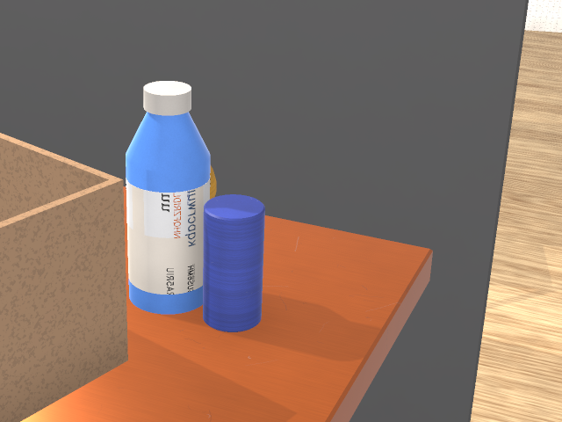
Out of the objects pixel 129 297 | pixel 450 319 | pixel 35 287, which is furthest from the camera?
pixel 450 319

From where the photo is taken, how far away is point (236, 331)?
66.7 cm

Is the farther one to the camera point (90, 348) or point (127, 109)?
point (127, 109)

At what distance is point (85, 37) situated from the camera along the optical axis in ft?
3.691

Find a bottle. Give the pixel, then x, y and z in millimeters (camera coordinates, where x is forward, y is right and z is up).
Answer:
[166,203], at (652, -72, 5)

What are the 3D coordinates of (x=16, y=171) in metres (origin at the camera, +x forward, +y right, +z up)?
(0.636, -0.163, 0.024)

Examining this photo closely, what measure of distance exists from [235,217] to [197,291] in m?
0.078

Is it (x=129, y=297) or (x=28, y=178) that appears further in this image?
(x=129, y=297)

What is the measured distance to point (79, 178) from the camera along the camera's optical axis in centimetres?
59.9

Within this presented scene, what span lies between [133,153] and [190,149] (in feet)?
0.122

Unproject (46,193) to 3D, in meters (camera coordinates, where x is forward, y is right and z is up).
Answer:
(0.623, -0.141, 0.010)

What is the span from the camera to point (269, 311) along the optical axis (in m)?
0.694

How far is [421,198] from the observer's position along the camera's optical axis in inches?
41.26

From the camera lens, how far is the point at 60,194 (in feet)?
2.019

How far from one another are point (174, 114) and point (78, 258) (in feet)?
0.390

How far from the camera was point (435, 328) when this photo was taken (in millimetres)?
1099

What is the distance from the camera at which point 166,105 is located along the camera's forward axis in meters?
0.637

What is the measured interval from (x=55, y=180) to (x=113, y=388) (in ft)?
0.416
